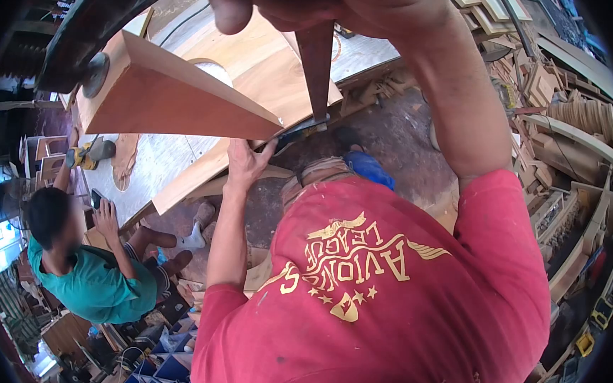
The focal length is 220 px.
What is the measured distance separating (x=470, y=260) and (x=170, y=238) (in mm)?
1456

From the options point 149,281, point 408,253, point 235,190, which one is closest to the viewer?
point 408,253

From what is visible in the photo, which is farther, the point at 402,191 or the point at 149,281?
the point at 402,191

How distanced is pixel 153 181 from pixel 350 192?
21.30 inches

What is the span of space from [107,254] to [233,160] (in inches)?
27.32

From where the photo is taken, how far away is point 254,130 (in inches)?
12.42

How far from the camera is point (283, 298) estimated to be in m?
0.220

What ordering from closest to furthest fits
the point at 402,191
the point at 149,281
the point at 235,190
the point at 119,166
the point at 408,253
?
the point at 408,253 < the point at 235,190 < the point at 119,166 < the point at 149,281 < the point at 402,191

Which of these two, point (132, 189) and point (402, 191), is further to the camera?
point (402, 191)

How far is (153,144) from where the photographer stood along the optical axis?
1.686ft

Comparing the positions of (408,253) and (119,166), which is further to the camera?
(119,166)

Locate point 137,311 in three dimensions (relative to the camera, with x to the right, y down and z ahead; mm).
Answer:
(-825, 584, 708)

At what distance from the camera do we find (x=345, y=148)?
1.257 meters

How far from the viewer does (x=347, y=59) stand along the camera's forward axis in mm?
437

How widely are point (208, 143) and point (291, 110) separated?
0.222 meters

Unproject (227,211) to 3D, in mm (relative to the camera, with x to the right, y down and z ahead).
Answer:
(-158, 39, 420)

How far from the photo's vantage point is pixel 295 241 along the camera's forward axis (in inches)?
13.66

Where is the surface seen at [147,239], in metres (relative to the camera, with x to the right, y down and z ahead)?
(-0.956, 0.283, 1.043)

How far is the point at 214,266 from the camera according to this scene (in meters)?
0.383

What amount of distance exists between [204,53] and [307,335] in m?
0.591

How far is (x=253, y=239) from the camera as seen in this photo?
1452 mm

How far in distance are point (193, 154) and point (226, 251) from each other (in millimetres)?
275

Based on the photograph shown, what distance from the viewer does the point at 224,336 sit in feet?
0.665
